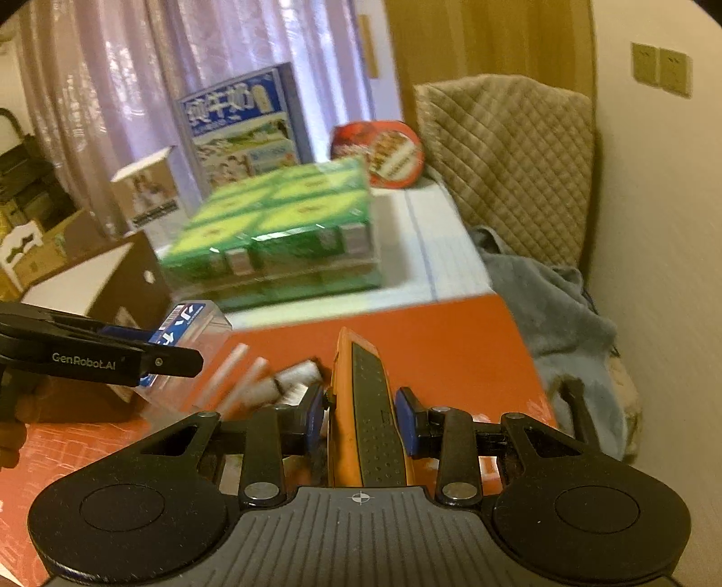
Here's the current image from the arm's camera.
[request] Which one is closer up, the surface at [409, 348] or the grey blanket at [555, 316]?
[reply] In this photo, of the surface at [409, 348] and the grey blanket at [555, 316], the one closer to the camera is the surface at [409, 348].
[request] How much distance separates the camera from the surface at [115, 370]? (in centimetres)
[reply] The surface at [115, 370] appears at a camera distance of 13.0 centimetres.
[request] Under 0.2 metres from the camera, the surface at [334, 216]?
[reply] No.
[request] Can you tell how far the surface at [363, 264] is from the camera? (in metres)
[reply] The surface at [363, 264] sits 0.371 metres from the camera.
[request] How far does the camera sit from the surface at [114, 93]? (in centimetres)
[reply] The surface at [114, 93] is at a depth of 106.4 centimetres.
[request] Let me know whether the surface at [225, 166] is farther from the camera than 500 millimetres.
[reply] Yes.
